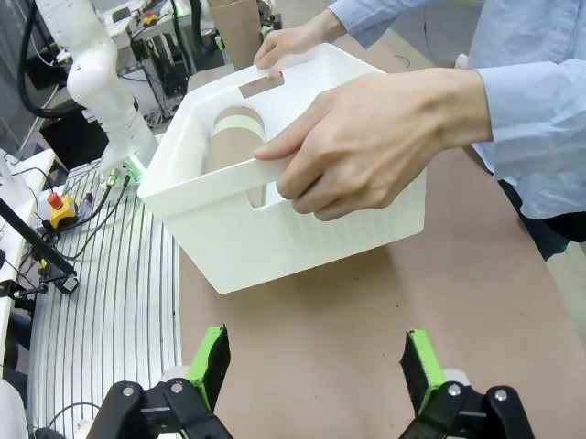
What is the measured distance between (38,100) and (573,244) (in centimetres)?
576.1

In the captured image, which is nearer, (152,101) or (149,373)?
(149,373)

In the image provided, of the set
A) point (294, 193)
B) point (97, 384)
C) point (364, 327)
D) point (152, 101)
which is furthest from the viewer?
point (152, 101)

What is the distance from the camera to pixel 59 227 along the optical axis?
78.6cm

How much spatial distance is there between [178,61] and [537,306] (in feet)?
9.33

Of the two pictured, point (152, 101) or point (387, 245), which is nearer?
point (387, 245)

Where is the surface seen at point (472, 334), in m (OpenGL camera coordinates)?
(0.251, -0.147, -0.401)

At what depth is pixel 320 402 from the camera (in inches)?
15.07

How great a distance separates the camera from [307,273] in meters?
0.49

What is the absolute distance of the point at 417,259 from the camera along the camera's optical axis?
1.577ft

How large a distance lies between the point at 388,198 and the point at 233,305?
32.9cm

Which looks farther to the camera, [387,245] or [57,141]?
[57,141]

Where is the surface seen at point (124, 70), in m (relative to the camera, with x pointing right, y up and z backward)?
(-1.298, 1.227, -2.078)

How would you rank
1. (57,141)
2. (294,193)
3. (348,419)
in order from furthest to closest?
(57,141) → (348,419) → (294,193)

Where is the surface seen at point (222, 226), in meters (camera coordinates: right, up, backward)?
(-0.065, 0.004, -0.294)

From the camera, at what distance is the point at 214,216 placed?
28.4 centimetres

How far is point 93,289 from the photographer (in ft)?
2.24

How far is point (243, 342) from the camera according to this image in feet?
1.45

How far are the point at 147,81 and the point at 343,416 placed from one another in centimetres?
261.5

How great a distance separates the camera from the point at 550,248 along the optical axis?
50.6 cm

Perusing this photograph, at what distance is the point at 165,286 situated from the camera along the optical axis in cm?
67.2

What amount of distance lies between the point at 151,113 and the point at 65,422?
2.36 metres

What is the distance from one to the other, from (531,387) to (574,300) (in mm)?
1405
